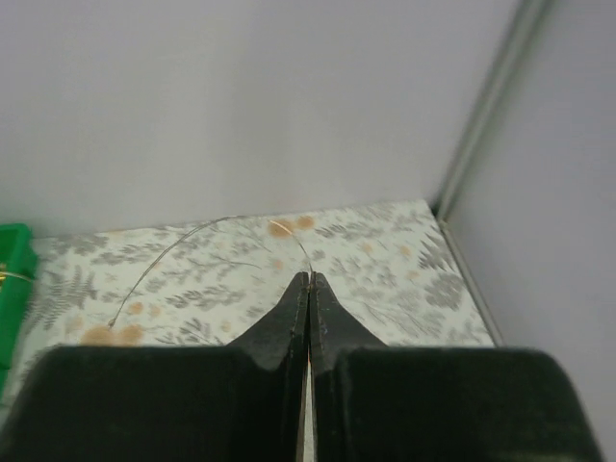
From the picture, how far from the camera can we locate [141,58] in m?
0.39

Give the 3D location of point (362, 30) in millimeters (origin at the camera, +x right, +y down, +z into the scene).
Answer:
(54, -219, 400)

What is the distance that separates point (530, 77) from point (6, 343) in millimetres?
681

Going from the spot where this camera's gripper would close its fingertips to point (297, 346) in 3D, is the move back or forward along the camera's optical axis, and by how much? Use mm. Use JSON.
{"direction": "back", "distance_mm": 69}

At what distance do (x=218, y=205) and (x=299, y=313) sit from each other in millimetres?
501

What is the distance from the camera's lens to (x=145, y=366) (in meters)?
0.03

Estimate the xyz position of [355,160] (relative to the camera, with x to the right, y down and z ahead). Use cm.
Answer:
(6.4, -10.9, 54.9)

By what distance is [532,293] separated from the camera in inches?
18.06

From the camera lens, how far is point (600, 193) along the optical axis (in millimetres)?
356

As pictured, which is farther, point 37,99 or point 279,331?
point 37,99

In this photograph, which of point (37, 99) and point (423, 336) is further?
point (423, 336)

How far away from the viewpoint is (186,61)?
0.40 metres

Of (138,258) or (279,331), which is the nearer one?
(279,331)

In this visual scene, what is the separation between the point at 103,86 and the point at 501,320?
1.877ft

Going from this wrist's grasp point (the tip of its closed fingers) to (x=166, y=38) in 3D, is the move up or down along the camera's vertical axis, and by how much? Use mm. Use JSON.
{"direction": "up", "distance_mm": 216}

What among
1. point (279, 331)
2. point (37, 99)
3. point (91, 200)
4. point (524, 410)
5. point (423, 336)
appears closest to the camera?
point (524, 410)

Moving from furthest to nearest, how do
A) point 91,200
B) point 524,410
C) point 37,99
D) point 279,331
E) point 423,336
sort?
point 91,200, point 423,336, point 37,99, point 279,331, point 524,410

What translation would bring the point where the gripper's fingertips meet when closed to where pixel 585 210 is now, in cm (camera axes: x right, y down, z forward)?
(27.6, -4.4, 22.4)

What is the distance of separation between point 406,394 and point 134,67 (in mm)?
450

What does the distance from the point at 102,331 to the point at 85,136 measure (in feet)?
0.80

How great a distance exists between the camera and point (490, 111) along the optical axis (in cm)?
48.5

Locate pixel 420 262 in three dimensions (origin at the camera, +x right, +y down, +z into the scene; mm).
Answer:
(162, 41, 565)

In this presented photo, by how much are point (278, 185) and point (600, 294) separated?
40.9 centimetres

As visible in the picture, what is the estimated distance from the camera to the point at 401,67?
0.44 m

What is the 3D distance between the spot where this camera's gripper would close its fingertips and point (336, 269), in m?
0.41

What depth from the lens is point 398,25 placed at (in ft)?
1.32

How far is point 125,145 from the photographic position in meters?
0.47
